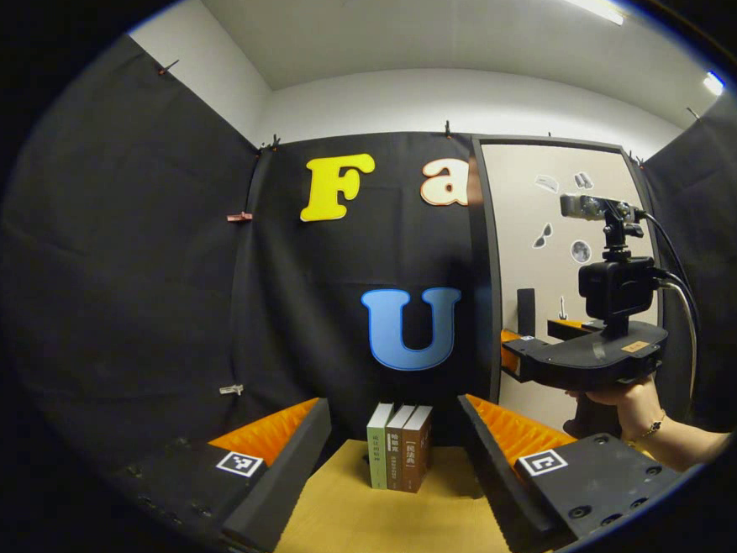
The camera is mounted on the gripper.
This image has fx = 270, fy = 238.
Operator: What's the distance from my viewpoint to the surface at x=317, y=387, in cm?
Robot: About 89.2 cm.
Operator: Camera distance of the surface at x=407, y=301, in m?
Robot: About 0.902 m.
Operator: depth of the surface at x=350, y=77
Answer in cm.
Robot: About 137.3 cm.
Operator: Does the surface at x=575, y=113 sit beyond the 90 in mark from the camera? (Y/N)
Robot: N.
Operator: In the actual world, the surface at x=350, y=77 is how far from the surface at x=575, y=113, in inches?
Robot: About 59.8 in.
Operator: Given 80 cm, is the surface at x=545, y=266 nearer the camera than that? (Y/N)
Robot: Y.
